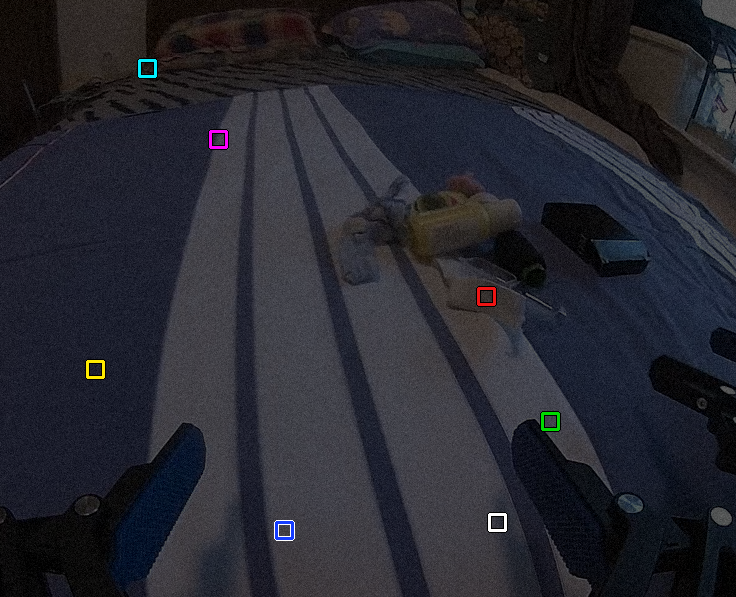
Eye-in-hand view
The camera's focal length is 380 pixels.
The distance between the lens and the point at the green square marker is 6.3 inches.
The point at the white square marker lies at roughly 4.9 inches from the camera.
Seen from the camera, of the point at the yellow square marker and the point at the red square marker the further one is the point at the red square marker.
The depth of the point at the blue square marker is 4.8 inches.
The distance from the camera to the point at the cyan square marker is 41.4 inches.
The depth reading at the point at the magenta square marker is 17.5 inches.
